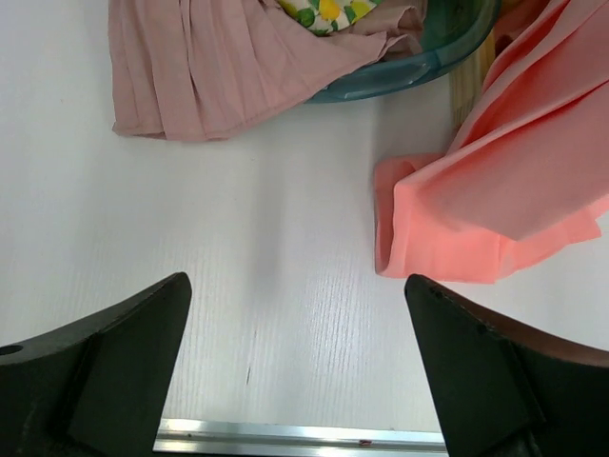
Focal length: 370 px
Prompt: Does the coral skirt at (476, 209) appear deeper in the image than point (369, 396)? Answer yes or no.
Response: no

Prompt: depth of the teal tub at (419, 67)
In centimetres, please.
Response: 28.7

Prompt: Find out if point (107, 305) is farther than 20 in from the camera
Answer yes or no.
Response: no

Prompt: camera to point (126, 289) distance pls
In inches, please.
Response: 12.7

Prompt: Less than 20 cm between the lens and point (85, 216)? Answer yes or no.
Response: no

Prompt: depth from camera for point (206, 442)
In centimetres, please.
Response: 31.9

